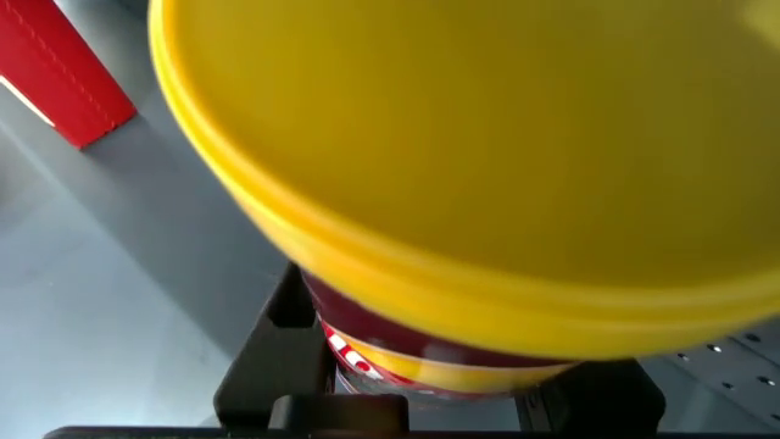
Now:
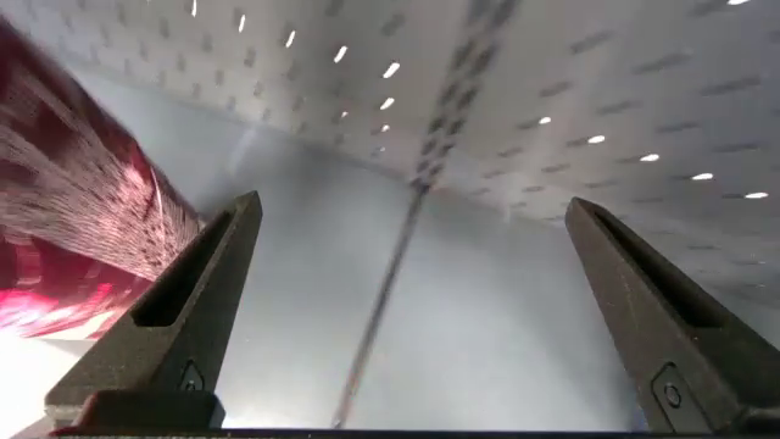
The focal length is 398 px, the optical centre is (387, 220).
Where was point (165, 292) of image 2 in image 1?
on the gripper
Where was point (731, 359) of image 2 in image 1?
on the gripper
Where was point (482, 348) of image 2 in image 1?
out of view
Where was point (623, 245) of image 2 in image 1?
on the gripper
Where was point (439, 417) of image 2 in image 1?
out of view
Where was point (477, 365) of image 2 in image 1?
out of view
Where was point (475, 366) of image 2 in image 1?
out of view
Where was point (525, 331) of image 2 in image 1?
out of view
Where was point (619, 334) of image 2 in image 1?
on the gripper
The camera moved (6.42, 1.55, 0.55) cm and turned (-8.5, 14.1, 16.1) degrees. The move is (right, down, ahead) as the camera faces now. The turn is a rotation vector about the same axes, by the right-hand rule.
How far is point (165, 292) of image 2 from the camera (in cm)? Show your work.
In image 1: it moves with the camera, so can't triangulate
Depth ≈ 8.2 cm
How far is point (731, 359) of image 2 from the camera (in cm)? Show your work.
In image 1: it moves with the camera, so can't triangulate
Depth ≈ 6.8 cm
